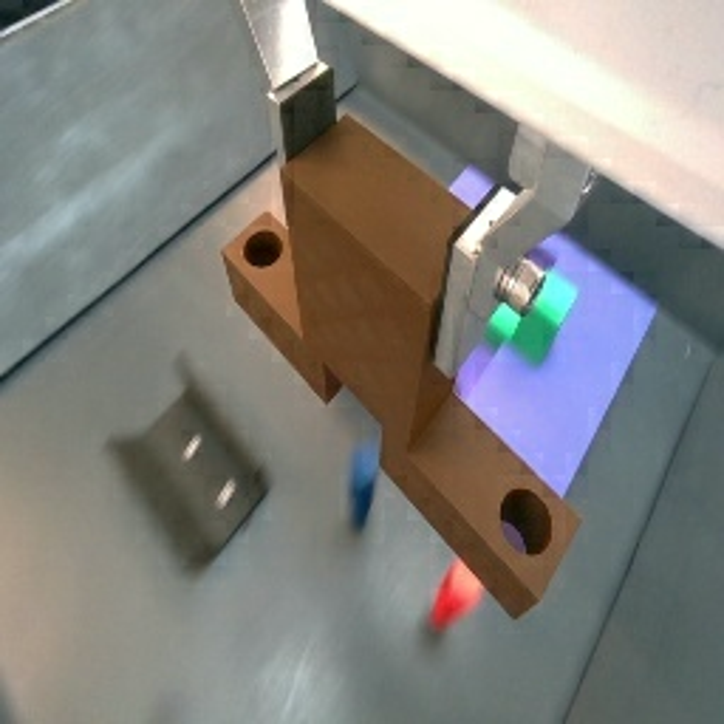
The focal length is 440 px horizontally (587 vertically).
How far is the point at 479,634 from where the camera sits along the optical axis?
0.365 metres

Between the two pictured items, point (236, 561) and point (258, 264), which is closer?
point (258, 264)

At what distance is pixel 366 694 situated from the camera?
0.346 m

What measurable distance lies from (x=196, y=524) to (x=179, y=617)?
57 millimetres

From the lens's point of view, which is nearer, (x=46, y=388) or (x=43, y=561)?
(x=43, y=561)

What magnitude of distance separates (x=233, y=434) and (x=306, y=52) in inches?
13.32

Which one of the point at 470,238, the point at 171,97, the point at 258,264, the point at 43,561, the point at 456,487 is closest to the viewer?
the point at 470,238

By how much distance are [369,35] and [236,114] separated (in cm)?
20.8

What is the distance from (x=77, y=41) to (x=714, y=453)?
2.321 ft

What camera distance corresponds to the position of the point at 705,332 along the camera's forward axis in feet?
1.570

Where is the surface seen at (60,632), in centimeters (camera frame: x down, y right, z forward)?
(16.7, -24.1, 35.9)

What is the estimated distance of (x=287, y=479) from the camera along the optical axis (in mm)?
416

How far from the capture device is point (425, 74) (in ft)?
1.902

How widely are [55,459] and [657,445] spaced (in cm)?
59.0

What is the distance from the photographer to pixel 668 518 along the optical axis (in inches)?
15.21

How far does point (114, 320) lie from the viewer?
1.588ft

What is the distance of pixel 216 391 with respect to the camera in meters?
0.450

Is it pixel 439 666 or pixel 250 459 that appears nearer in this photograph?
pixel 439 666

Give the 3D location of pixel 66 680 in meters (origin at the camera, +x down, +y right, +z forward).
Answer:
(0.189, -0.227, 0.346)

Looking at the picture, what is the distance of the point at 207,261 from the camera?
51.9 centimetres

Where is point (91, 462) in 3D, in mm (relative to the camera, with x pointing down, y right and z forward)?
(72, -250, 418)

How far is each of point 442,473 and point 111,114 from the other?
0.504 meters

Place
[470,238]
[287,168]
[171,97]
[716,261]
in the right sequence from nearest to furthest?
[470,238], [287,168], [716,261], [171,97]
